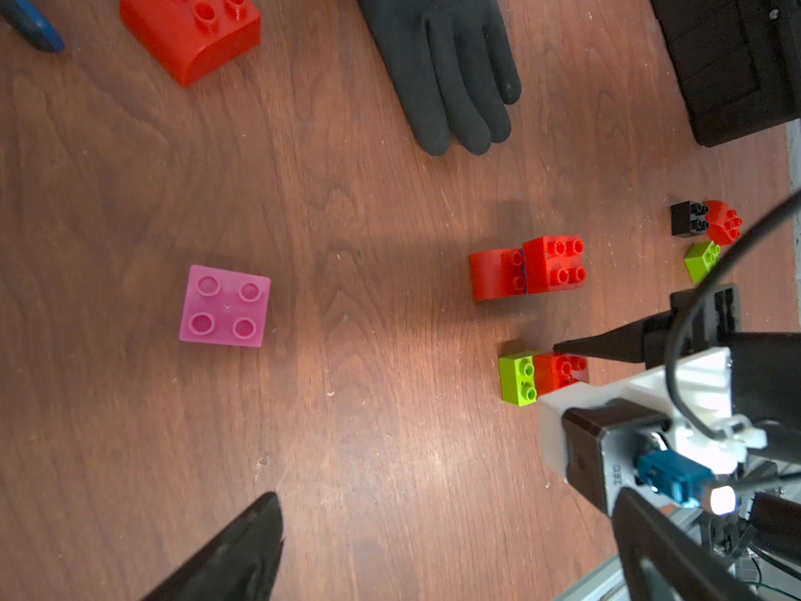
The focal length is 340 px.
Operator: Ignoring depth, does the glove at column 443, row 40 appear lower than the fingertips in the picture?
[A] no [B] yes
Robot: [A] no
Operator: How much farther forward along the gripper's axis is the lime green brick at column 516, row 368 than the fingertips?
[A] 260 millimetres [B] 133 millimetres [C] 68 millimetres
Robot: [B] 133 millimetres
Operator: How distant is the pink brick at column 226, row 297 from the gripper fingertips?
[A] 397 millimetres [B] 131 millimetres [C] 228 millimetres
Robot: [B] 131 millimetres
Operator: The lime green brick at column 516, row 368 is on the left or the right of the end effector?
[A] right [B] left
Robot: [A] right
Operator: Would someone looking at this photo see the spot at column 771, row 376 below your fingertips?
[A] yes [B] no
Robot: [B] no
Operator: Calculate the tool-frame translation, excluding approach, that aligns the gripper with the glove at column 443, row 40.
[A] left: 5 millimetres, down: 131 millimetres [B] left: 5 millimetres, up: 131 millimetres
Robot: [B] left: 5 millimetres, up: 131 millimetres
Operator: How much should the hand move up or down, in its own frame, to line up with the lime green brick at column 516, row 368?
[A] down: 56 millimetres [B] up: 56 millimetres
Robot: [A] down: 56 millimetres
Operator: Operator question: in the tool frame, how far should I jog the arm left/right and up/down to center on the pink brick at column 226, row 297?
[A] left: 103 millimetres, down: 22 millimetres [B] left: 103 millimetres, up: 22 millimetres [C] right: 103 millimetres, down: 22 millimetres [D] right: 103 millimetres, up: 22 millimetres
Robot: [B] left: 103 millimetres, up: 22 millimetres
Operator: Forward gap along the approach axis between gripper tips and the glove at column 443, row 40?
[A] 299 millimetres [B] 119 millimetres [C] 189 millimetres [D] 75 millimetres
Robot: [C] 189 millimetres
